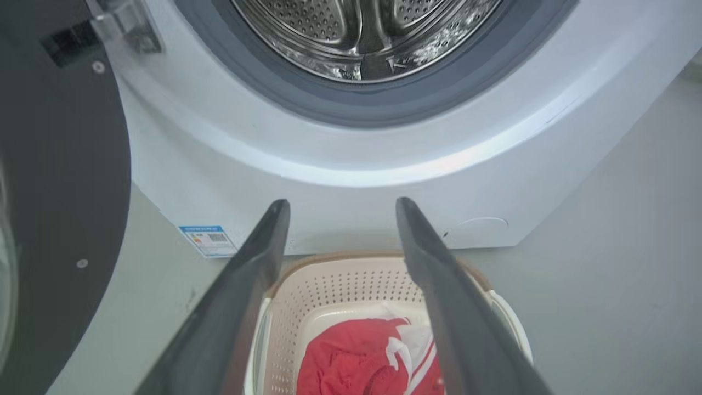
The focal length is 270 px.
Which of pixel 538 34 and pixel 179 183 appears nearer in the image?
pixel 538 34

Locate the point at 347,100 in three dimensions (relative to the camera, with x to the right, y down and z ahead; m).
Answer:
(-0.001, -0.100, 0.302)

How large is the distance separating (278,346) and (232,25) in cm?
38.0

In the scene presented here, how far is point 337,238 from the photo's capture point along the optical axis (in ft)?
1.532

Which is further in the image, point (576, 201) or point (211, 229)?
point (576, 201)

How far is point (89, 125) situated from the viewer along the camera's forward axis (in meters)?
0.193

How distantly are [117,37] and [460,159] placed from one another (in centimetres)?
35.8

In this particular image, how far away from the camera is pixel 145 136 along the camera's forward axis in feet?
0.946

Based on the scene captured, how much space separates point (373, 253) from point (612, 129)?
0.325 m

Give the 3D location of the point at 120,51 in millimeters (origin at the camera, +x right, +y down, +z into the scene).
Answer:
(-196, -120, 225)

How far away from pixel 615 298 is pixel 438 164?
1.524 ft

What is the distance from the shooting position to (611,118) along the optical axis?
28.5cm

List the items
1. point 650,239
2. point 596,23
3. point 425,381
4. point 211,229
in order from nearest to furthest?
point 596,23 < point 425,381 < point 211,229 < point 650,239

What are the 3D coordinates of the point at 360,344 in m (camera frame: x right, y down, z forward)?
(0.014, 0.200, 0.348)

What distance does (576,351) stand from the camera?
42.8cm

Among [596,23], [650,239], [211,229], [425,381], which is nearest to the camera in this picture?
[596,23]

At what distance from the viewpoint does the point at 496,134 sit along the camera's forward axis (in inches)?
12.64

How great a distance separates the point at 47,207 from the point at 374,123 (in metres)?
0.285

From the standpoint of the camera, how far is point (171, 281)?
0.520 meters

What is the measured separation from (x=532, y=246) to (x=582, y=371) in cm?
22.4

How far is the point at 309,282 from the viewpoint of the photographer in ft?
1.353

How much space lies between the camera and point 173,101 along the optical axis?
0.897 feet

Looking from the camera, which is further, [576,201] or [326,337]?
[576,201]
